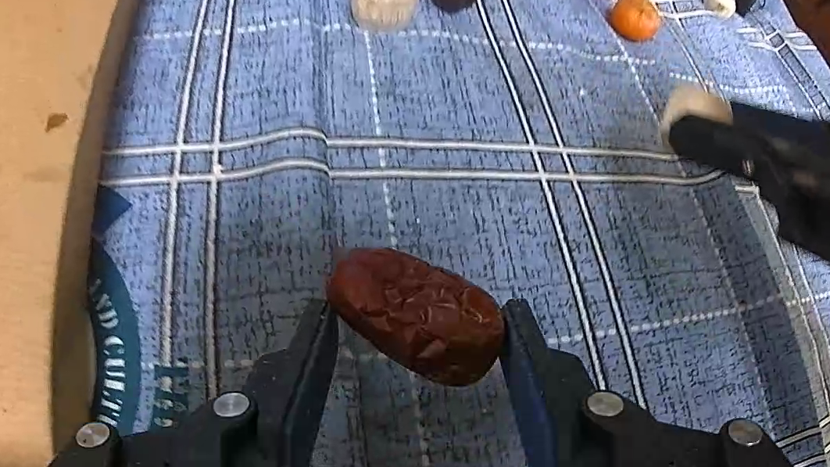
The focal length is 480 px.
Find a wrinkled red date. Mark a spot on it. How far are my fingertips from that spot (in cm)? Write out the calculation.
Where the fingertips would meet: at (417, 310), depth ≈ 13.1 cm
Wrinkled red date: at (431, 321), depth ≈ 10.5 cm
Ahead = object depth - fingertip depth = 10.5 - 13.1 = -2.6 cm
Right of the fingertips ≈ 0.3 cm
Down from the fingertips ≈ -0.4 cm
Straight-line distance = √(ahead² + right² + down²) = √((-2.6)² + 0.3² + (-0.4)²) = 2.6 cm
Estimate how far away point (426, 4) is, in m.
0.254
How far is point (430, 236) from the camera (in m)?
0.179
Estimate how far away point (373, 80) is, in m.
0.215
